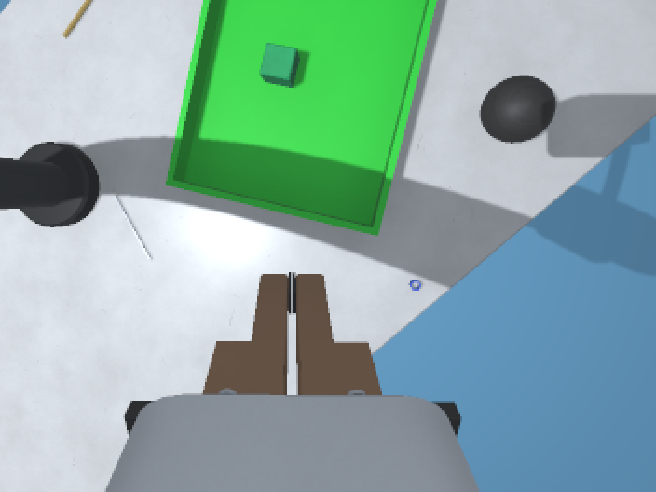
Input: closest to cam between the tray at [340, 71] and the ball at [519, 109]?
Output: The ball
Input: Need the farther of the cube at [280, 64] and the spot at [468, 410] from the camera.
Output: The spot at [468, 410]
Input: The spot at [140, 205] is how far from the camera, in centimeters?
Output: 38.6 cm
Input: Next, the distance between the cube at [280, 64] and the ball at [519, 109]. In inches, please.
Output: 8.0 in
